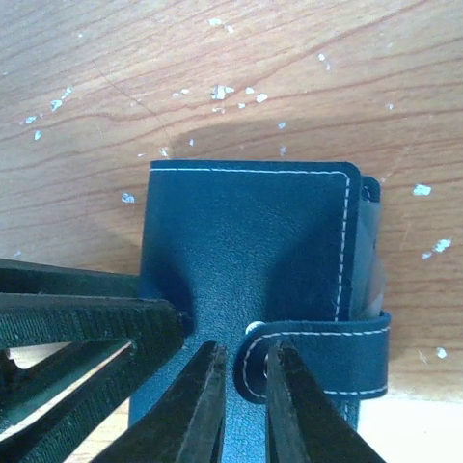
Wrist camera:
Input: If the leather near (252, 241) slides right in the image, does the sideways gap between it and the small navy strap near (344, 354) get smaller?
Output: yes
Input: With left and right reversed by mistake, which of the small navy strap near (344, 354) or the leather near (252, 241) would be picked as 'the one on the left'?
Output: the small navy strap
